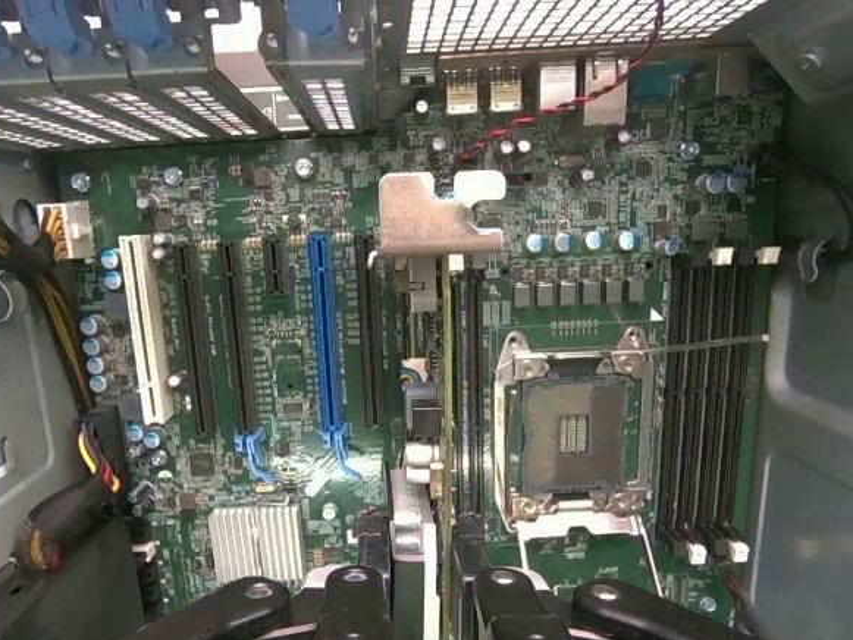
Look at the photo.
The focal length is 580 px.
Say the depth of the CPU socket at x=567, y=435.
Depth: 28.0 centimetres.
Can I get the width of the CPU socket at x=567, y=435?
roughly 7.6 centimetres
